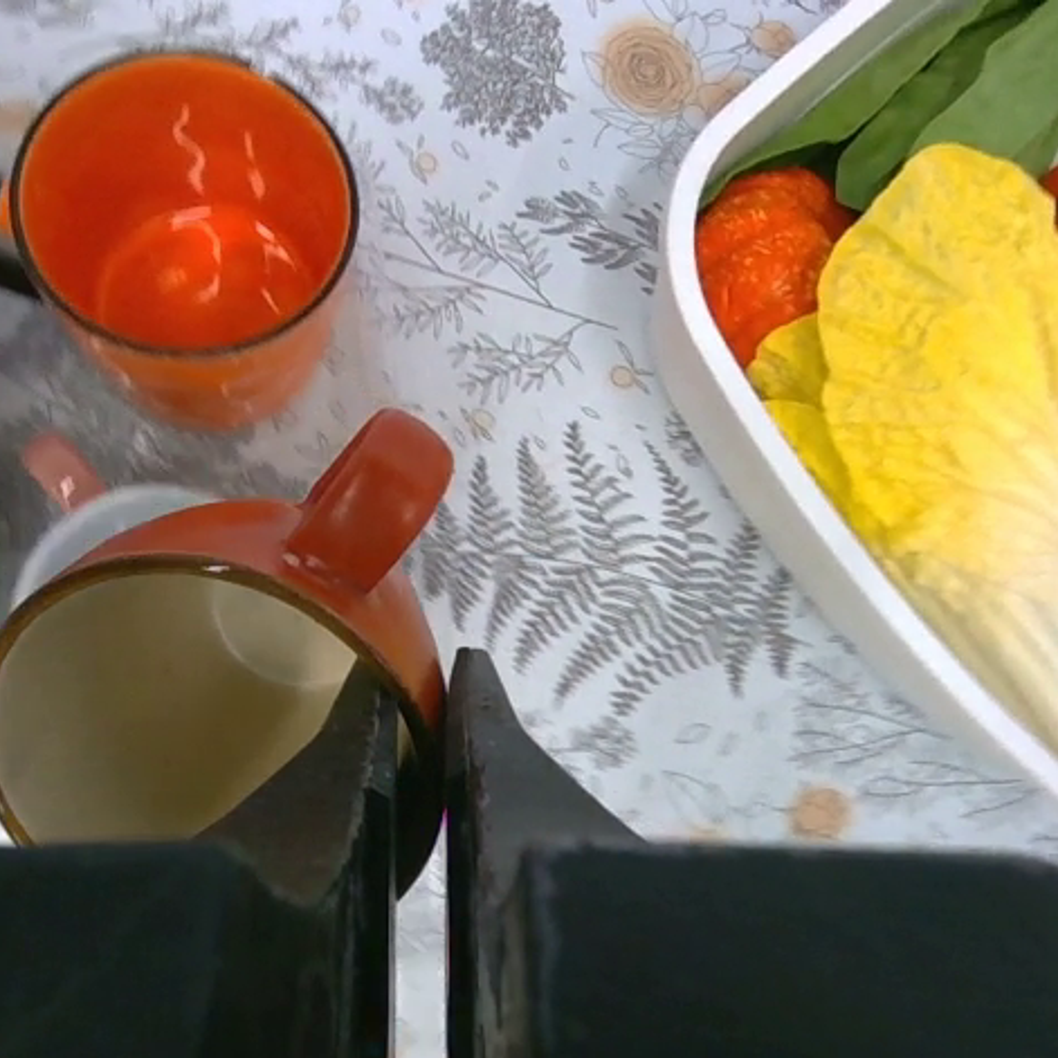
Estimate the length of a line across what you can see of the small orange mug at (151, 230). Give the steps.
Actual span ≈ 8.9 cm
Opposite edges: (72, 336), (266, 77)
Span in the image = √((266 − 72)² + (336 − 77)²) = 324 px
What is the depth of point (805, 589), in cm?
34.6
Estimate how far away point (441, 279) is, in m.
0.355
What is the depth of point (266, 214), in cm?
32.7
